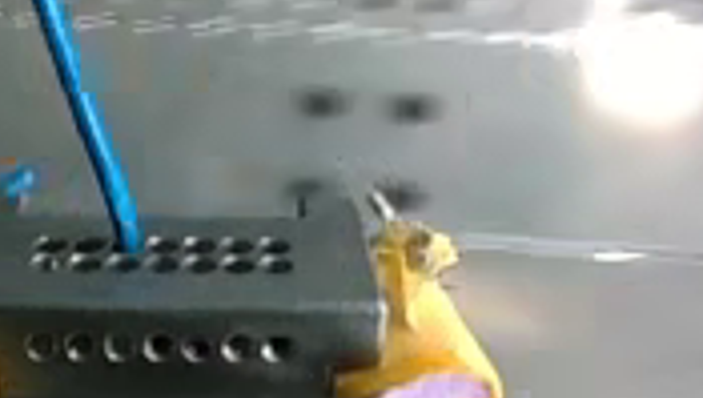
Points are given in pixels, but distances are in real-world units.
<question>What's the as-the-crow-flies distance from the spot at (524, 331) to the spot at (492, 295)?</question>
<answer>Around 1.8 cm.</answer>
<question>what is distance between the spot at (359, 142) and the spot at (230, 2)</question>
<answer>Around 6.4 cm.</answer>
<question>How far off is the spot at (524, 331) from whoever took this picture?</question>
<answer>Around 43.3 cm.</answer>
<question>What's the camera depth reading for the spot at (226, 2)?</question>
<answer>The depth is 39.5 cm.</answer>
<question>I'm wondering how far the spot at (520, 170) is from the spot at (540, 199).</question>
<answer>Around 1.2 cm.</answer>
